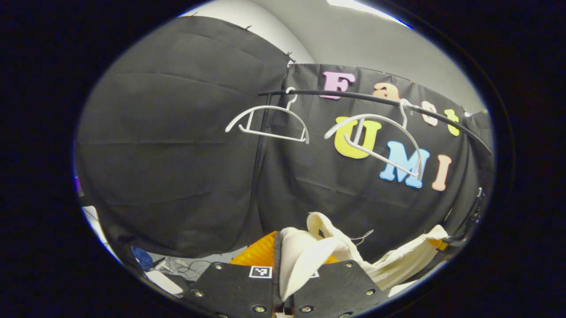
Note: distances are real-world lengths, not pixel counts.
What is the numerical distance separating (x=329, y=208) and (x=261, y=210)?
0.605 meters

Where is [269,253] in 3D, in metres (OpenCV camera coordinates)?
(-0.011, 0.083, 0.089)

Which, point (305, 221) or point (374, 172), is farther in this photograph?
point (305, 221)

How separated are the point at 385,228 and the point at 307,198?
0.696 meters

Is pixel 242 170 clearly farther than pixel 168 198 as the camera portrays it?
Yes

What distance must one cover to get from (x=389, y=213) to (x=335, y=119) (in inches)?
34.89

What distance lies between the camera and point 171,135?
0.536 meters

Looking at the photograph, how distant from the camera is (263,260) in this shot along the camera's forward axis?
0.080 m

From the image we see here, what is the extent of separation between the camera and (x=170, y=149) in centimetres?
54.9

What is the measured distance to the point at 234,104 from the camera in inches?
32.18

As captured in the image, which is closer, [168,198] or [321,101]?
[168,198]

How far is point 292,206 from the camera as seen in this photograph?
41.93 inches

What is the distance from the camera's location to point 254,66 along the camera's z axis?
2.754 ft

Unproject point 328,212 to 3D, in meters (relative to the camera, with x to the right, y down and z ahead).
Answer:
(0.328, 0.422, 0.931)

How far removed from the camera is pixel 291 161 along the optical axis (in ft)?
3.561

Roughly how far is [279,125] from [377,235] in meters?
1.301

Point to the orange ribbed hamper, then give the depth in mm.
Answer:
(258, 254), 88 mm

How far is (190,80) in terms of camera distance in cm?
50.2
